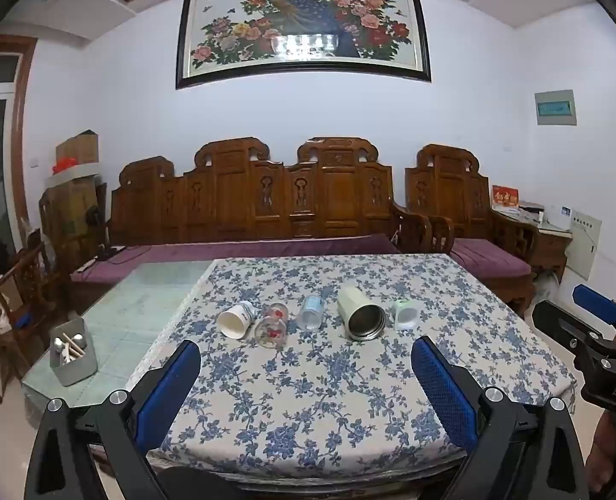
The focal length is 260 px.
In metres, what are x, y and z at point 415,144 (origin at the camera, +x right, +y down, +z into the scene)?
(0.746, -0.746, 1.623)

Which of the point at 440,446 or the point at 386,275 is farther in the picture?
the point at 386,275

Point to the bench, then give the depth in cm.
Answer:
(307, 248), 147.6 cm

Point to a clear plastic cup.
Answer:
[310,313]

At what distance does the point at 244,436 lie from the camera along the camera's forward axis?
32.3 centimetres

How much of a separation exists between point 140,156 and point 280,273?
1.636 meters

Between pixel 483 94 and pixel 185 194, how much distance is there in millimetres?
2405

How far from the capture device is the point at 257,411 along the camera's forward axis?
0.376 meters

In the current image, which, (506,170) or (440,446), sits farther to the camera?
(506,170)

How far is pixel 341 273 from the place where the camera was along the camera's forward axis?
2.950ft

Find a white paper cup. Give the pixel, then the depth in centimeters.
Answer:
[236,316], 55.5 centimeters

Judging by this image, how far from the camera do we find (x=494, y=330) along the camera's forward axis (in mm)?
531

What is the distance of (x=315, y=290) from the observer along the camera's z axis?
78.3 cm

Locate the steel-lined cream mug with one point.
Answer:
(360,313)

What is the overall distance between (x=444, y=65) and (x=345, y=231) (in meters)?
1.539

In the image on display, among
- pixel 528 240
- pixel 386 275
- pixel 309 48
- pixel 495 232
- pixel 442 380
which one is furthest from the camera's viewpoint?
pixel 495 232

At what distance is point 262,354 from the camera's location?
0.517 meters

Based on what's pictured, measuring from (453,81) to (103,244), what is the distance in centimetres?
294.9

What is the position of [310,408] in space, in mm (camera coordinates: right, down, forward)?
(4, 265, 383)

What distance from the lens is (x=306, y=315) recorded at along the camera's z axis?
588 millimetres

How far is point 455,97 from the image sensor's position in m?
1.491
